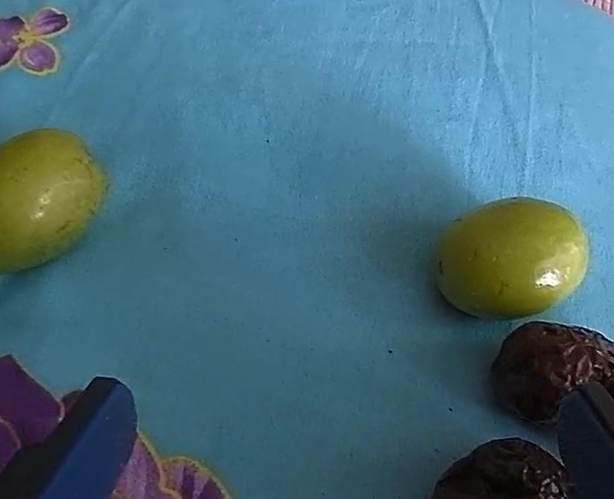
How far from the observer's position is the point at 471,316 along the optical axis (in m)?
0.18

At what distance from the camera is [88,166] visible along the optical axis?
160mm

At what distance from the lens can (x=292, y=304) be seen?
172mm

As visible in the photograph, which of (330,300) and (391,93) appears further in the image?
(391,93)

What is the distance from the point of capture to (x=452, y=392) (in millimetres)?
167

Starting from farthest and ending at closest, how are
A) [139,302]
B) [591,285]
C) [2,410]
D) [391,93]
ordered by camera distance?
[391,93]
[591,285]
[139,302]
[2,410]

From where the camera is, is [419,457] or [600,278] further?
[600,278]

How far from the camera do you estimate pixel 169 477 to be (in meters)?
0.14

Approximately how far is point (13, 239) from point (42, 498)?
0.297 ft

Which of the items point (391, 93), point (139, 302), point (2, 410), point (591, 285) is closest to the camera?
point (2, 410)

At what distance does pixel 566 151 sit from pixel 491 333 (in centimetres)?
9.9

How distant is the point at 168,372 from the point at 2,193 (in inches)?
2.65

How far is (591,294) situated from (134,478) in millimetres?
163

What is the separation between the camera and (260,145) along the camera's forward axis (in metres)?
0.20

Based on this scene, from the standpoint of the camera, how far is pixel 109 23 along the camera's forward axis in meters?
0.22

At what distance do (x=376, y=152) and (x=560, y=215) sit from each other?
0.07 metres

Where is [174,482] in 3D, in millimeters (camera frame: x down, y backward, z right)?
(59, -138, -34)

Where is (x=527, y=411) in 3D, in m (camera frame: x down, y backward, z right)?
(0.046, -0.152, 0.061)

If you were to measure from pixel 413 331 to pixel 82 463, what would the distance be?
0.363ft

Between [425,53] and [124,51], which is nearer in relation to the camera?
[124,51]

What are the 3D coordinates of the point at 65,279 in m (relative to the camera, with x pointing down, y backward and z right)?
(0.009, -0.162, -0.071)

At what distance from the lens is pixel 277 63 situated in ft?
0.73

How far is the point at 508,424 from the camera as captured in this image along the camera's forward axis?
16.3cm
